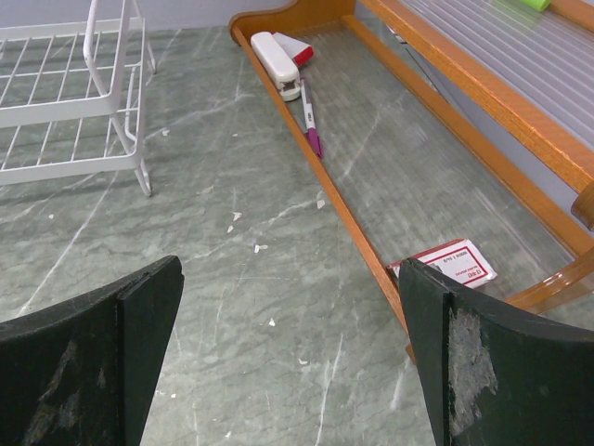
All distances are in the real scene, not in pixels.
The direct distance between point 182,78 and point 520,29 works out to 38.1 cm.
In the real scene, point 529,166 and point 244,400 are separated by 33.7 cm, point to point.
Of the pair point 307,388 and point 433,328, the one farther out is point 307,388.
